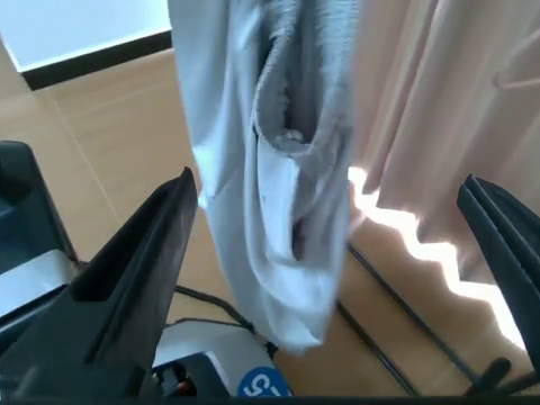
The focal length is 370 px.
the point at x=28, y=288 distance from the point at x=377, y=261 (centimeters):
95.7
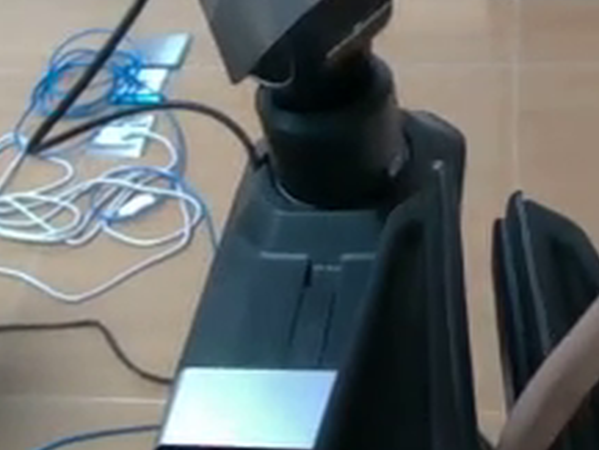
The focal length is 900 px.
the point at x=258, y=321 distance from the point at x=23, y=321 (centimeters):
110.7
